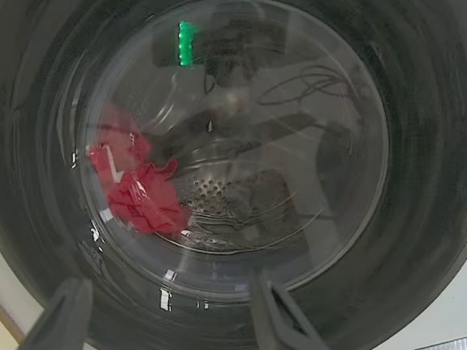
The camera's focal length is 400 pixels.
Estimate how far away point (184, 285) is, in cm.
43.9
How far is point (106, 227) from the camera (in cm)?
41.9
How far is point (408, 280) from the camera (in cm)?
36.6
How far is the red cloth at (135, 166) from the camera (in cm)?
44.0
